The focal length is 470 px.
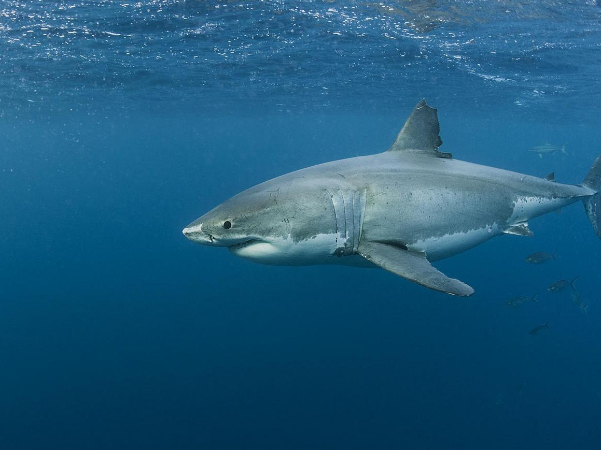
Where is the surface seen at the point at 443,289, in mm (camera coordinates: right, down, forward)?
(1002, 451, 3342)

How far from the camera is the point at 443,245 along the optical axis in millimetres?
4853

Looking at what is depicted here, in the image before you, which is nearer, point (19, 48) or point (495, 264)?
point (19, 48)

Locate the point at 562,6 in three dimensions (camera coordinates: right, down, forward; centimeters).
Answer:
(623, -521, 1124)

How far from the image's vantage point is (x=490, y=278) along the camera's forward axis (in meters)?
22.9

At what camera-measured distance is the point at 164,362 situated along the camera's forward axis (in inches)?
638

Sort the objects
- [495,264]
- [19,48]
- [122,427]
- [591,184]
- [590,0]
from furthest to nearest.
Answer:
[495,264], [19,48], [122,427], [590,0], [591,184]

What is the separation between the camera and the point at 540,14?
11898 mm

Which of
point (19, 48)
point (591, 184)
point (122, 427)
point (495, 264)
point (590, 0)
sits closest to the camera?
point (591, 184)

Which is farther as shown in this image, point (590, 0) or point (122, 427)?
point (122, 427)

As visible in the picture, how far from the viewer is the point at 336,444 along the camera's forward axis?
11985 millimetres

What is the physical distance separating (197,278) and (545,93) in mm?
21216

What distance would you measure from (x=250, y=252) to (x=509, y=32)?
517 inches

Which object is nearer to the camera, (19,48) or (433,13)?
(433,13)

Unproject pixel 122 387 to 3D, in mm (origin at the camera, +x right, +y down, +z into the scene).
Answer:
(-5611, 5107, 14733)

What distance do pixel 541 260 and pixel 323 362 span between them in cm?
738

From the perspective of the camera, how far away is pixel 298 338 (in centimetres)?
1718

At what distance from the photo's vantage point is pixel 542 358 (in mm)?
17148

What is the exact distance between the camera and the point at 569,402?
50.1 feet

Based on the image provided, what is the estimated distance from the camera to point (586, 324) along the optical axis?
21.9 meters

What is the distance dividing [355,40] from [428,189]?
11.9 metres

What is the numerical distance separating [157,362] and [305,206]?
14155 mm

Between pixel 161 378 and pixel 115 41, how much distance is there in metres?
10.9
